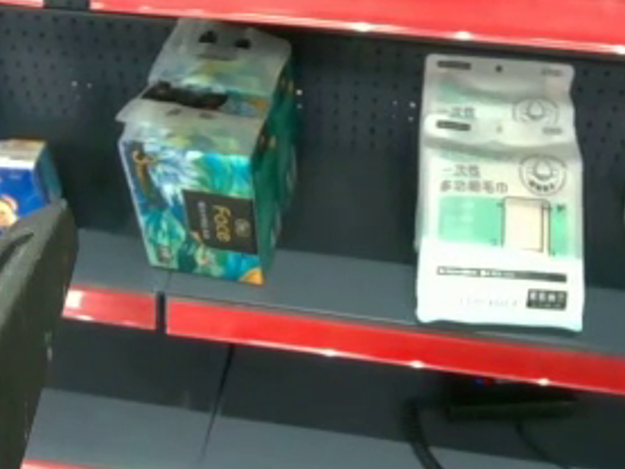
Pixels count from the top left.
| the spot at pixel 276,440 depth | 107.6 centimetres. |
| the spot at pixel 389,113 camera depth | 94.1 centimetres. |
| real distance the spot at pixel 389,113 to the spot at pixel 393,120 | 1.1 centimetres. |
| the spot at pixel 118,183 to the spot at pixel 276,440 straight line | 44.3 centimetres. |
